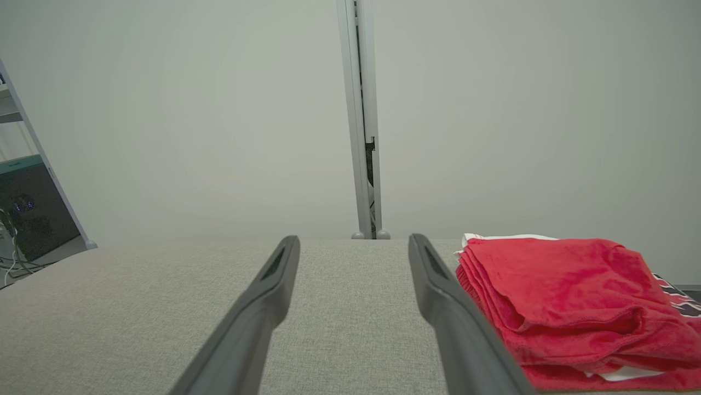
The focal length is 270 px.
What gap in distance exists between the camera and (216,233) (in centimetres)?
83.6

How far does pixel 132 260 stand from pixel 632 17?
1.089m

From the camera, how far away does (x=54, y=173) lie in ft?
2.633

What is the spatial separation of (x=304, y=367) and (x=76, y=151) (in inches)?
38.76

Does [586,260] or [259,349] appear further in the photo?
[586,260]

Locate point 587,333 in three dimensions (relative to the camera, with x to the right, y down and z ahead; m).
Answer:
(0.188, 0.091, 0.204)

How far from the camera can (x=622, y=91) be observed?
0.548 meters

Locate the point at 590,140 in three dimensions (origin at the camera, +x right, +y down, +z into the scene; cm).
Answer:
(55.0, -17.7, 59.7)

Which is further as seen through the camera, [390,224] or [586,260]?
[390,224]

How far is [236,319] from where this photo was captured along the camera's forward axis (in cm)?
7.4

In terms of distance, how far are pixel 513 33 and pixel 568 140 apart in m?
0.268

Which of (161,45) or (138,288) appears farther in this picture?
(161,45)

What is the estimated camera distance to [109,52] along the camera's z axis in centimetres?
65.0

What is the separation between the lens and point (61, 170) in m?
0.797

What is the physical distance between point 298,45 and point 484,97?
17.46 inches

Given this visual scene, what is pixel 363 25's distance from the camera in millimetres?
596

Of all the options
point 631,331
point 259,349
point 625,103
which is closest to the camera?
point 259,349

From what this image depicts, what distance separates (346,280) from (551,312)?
22.3 centimetres

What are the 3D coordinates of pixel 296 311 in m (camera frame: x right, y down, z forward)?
(-0.061, 0.107, 0.308)

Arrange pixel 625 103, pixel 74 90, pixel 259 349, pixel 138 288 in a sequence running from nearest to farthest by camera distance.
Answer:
pixel 259 349
pixel 138 288
pixel 625 103
pixel 74 90

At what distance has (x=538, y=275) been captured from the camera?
9.87 inches

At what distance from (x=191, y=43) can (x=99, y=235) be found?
0.719 metres

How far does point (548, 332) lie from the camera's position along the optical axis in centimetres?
20.5
